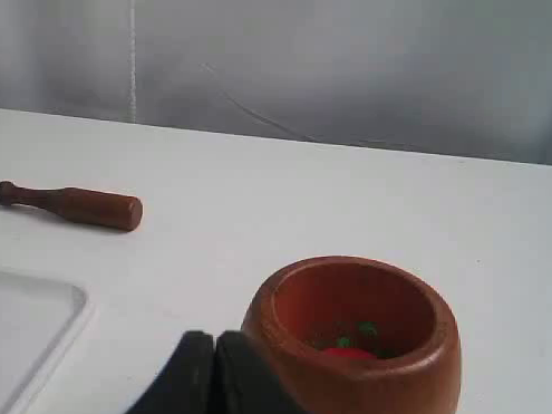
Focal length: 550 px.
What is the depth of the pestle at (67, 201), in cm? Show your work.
Real span ≈ 3.1 cm
Endpoints: (65, 220), (70, 188)
Span in pixels = √((70 - 65)² + (220 - 188)²) = 32 px
Depth = focal length · real span / span in pixels = 550 · 3.1 / 32 = 53.3 cm
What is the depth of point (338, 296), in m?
0.29
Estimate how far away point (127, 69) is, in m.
0.79
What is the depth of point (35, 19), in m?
0.77
